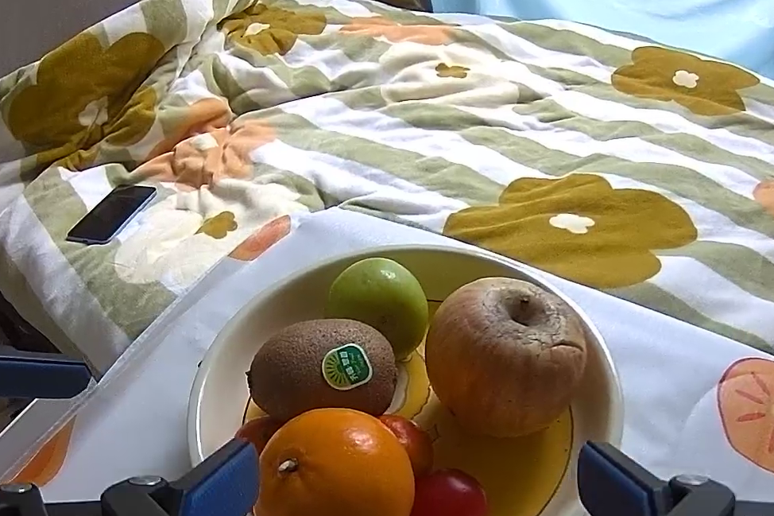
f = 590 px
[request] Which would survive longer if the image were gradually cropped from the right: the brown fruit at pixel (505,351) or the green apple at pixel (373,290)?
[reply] the green apple
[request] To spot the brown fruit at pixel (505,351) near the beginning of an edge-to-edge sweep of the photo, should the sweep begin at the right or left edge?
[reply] right
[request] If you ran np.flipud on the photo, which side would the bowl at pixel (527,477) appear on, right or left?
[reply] right
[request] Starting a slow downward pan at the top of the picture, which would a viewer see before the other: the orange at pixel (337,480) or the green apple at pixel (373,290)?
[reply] the green apple
